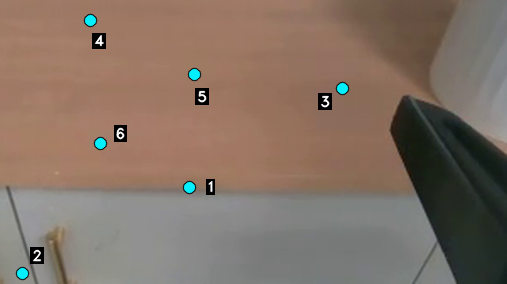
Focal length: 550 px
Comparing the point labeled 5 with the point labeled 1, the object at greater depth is the point labeled 5.
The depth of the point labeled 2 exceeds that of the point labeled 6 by 95 mm.
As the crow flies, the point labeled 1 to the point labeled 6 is 86 mm.
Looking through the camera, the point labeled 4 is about 595 mm away.
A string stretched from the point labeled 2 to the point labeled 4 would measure 287 mm.
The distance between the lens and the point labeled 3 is 545 mm.
